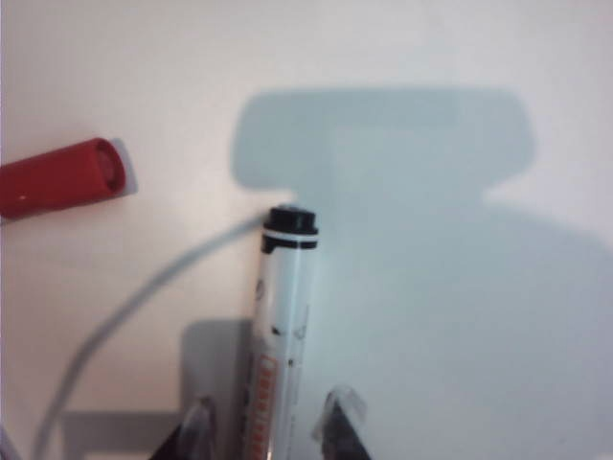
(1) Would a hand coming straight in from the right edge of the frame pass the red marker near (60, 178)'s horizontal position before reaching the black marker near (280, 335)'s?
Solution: No
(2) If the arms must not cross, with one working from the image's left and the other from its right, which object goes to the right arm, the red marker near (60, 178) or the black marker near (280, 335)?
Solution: The black marker
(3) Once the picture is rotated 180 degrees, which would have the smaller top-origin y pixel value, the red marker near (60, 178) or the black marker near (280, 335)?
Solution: The black marker
